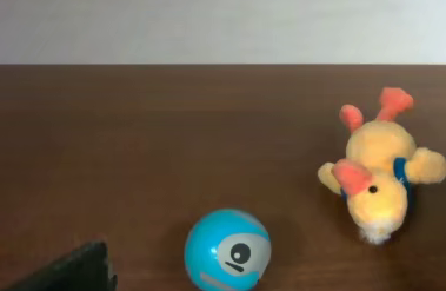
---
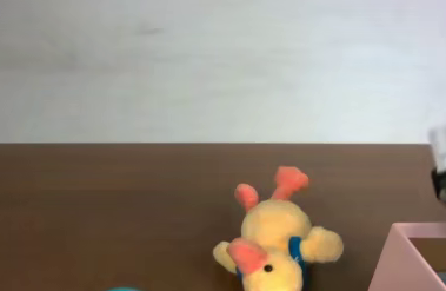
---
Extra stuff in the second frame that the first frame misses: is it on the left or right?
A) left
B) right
B) right

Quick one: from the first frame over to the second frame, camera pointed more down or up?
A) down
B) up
B) up

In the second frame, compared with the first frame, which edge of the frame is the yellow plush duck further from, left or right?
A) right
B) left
A) right

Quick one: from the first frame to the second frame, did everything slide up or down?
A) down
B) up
A) down

